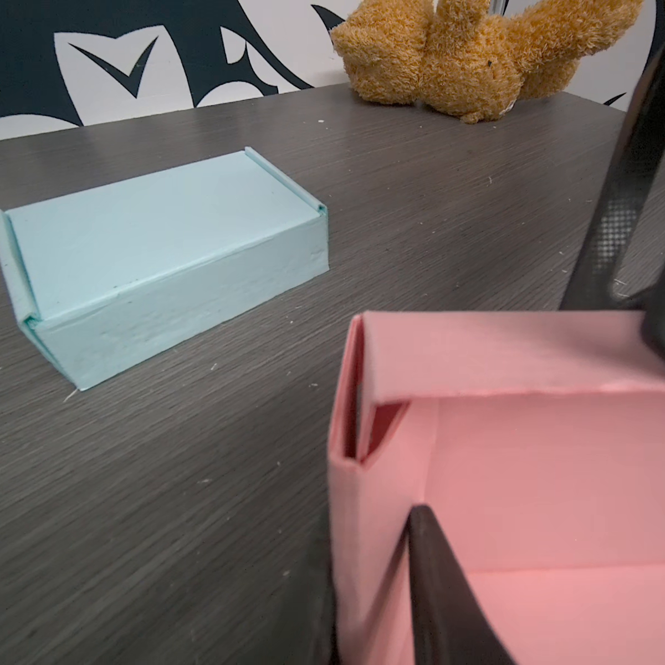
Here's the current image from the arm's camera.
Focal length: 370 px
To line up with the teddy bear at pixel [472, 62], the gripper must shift right.
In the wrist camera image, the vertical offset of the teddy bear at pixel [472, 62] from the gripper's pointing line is 13.7 centimeters up.
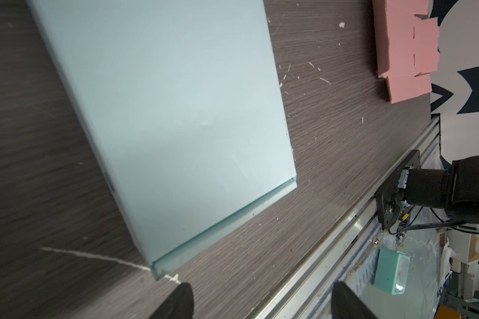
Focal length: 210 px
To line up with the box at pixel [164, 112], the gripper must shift left.
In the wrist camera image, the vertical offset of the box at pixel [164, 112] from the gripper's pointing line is 7.1 centimeters up.
